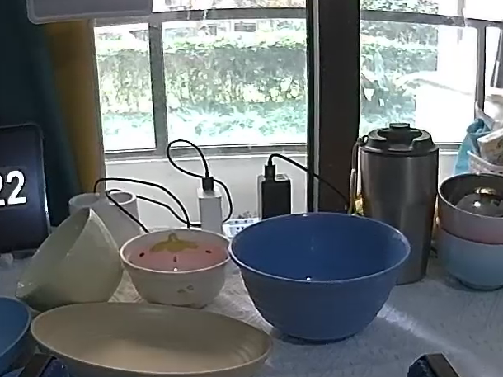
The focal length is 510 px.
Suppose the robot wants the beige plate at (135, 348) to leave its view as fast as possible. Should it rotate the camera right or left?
Right.
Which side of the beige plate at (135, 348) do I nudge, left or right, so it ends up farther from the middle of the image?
Right.
